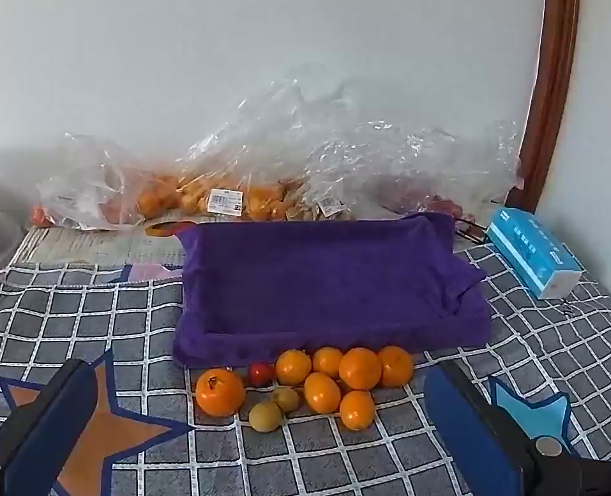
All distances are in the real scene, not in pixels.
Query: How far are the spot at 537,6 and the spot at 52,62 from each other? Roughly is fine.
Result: Roughly 911 millimeters.
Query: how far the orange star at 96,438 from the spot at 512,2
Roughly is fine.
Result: That's roughly 917 millimeters.
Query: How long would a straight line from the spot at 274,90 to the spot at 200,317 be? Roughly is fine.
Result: roughly 334 millimeters
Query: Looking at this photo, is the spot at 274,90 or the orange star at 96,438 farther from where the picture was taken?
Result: The spot at 274,90 is more distant.
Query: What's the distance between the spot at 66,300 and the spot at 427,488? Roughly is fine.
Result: My estimate is 427 millimeters.
